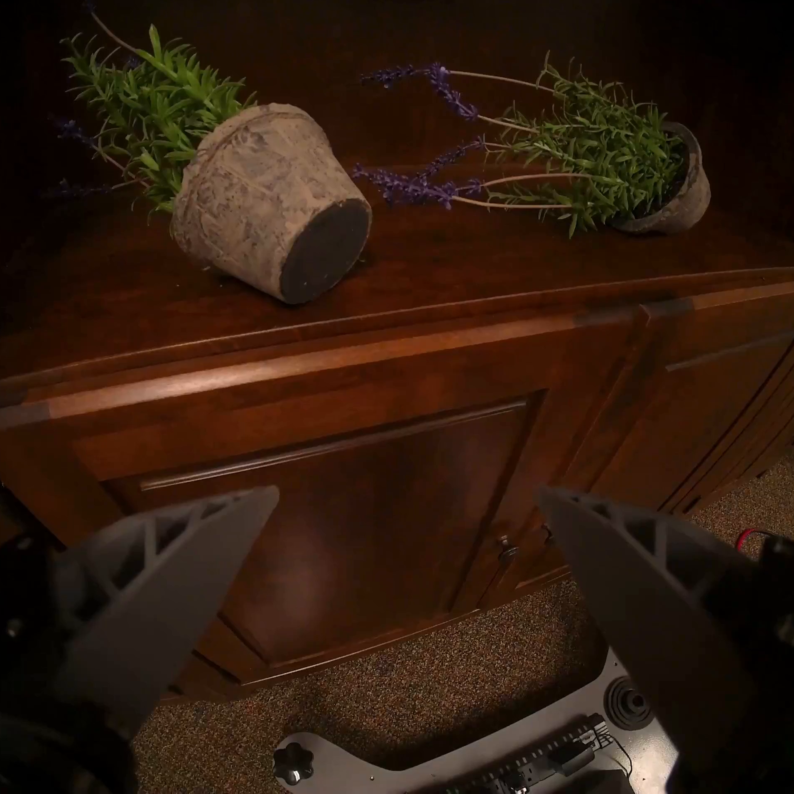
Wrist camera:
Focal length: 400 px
(1) Estimate the distance from the camera to the grey stone-look pot at 267,209. Answer in millimetres.
Solution: 169
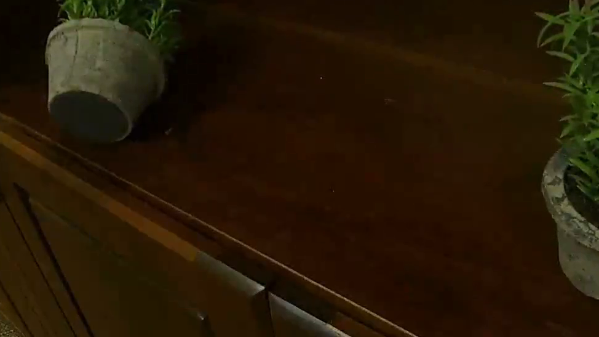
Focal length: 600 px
(2) Estimate the distance from the camera to the grey stone-look pot at 107,68. Answer in millimetres.
Solution: 439
